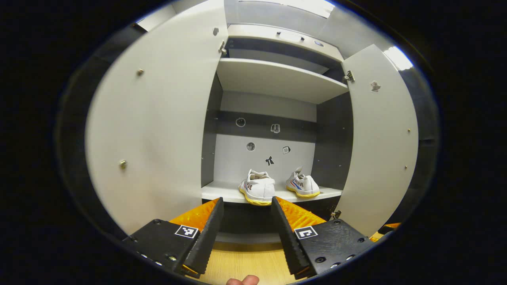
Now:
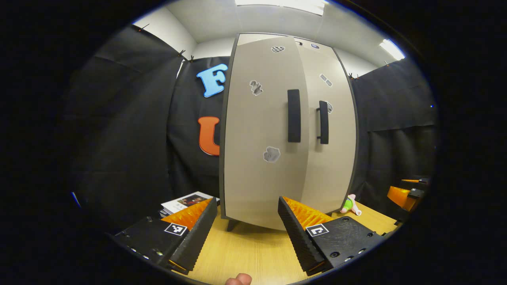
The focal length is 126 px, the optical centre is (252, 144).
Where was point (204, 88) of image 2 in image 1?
hidden
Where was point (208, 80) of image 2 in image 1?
hidden
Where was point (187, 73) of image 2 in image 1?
hidden
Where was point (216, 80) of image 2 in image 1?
hidden
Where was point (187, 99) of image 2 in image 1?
hidden
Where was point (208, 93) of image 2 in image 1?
hidden
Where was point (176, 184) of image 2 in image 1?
hidden
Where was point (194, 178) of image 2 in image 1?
hidden
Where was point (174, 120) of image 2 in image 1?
hidden
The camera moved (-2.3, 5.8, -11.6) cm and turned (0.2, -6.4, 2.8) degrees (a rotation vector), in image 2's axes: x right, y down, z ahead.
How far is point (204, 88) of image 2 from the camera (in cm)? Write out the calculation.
In image 1: hidden, so can't triangulate
Estimated depth ≈ 87.8 cm
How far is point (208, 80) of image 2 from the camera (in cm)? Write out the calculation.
In image 1: hidden, so can't triangulate
Estimated depth ≈ 87.4 cm
